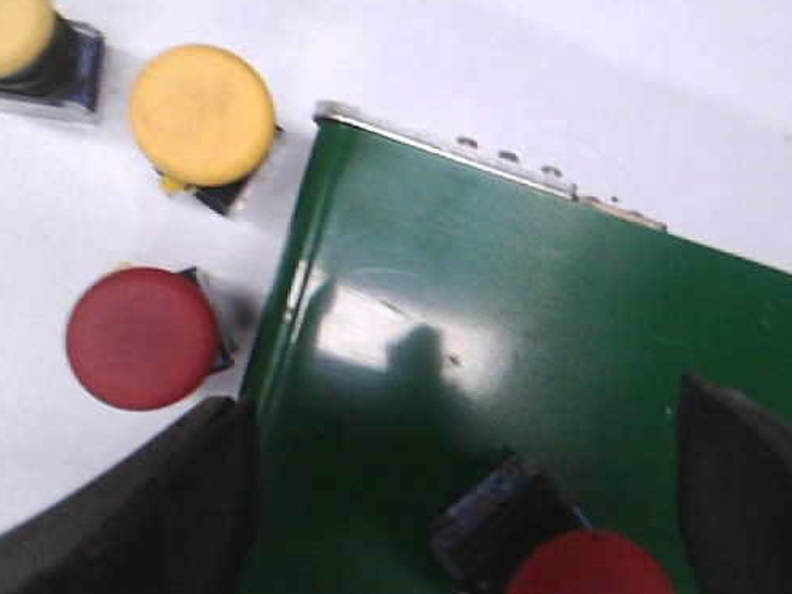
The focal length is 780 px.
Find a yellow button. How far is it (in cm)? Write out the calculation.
Location: (203, 118)
Edges: (131, 115), (273, 115)
Size in the image = 273 - 131 = 142 px
Real size ≈ 3.7 cm
Distance from the camera = focal length · real size / size in the image = 780 · 3.7 / 142 = 20.3 cm
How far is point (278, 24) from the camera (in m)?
0.295
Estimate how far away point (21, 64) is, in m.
0.211
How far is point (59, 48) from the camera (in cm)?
23.6
